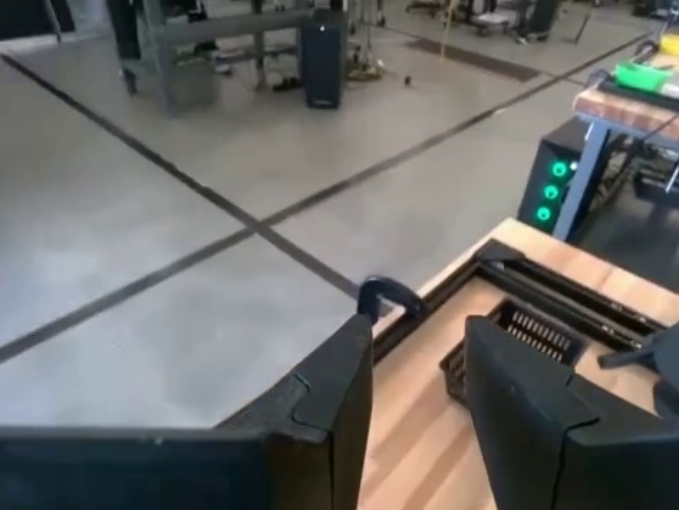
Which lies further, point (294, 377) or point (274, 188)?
point (274, 188)

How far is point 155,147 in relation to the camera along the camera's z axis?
2950 mm

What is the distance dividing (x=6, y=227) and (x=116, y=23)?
2033 millimetres

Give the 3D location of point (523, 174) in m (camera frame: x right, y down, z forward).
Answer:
(1.152, -0.504, 2.822)

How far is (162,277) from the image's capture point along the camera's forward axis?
6.521 ft

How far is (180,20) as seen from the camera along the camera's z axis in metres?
3.269

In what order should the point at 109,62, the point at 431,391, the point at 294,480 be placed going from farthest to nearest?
the point at 109,62, the point at 431,391, the point at 294,480

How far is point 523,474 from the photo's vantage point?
0.070 m

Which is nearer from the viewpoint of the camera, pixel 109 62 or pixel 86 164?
pixel 86 164

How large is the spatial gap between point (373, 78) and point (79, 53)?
2.672 meters

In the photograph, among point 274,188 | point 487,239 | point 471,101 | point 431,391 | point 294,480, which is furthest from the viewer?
point 471,101

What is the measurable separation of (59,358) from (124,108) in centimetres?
233.4

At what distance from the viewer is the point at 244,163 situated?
9.310 ft

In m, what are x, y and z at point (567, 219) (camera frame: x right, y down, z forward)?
(0.861, -0.136, 1.682)

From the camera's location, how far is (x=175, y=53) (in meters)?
3.443

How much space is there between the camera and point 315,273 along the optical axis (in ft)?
6.622

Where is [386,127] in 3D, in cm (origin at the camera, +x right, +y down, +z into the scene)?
(34.5, -91.8, 333.0)

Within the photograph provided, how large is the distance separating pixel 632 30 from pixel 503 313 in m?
6.801

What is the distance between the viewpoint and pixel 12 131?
3.052 m

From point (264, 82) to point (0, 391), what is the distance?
3.013 m

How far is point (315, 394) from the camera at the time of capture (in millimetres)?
67

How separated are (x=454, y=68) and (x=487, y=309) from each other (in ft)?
14.875

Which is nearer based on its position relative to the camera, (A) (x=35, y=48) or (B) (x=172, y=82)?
(B) (x=172, y=82)
